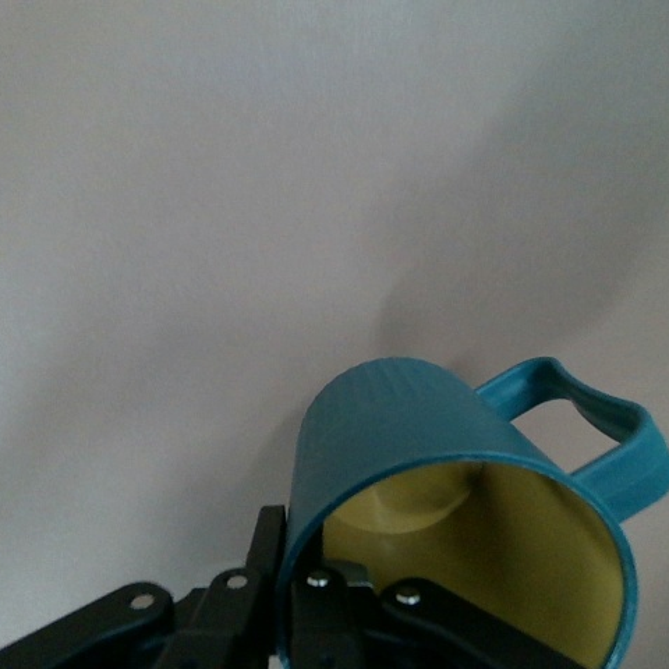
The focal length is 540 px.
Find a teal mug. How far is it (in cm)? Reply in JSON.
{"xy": [418, 481], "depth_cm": 21.7}
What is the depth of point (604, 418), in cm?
17.4
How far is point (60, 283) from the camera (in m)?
0.273
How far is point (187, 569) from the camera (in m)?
0.326
